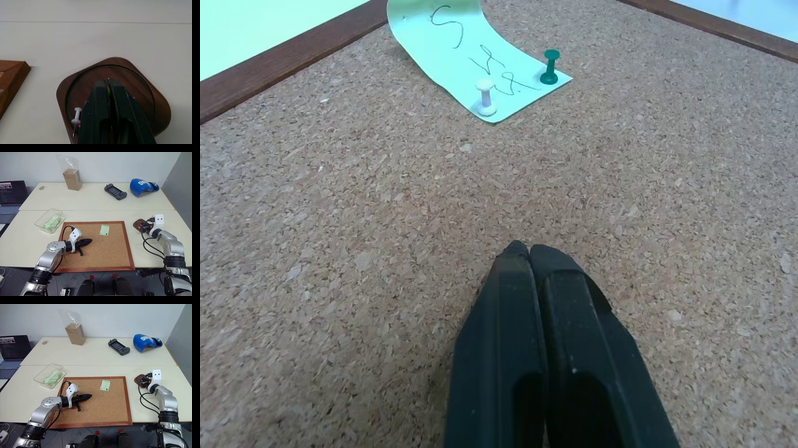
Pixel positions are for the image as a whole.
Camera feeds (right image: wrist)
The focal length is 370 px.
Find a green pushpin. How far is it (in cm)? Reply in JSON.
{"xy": [550, 68], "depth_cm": 15.6}
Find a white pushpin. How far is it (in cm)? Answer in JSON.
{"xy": [485, 96], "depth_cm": 13.9}
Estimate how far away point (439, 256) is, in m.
0.105
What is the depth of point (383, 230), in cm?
10.8
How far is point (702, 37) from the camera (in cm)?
19.9
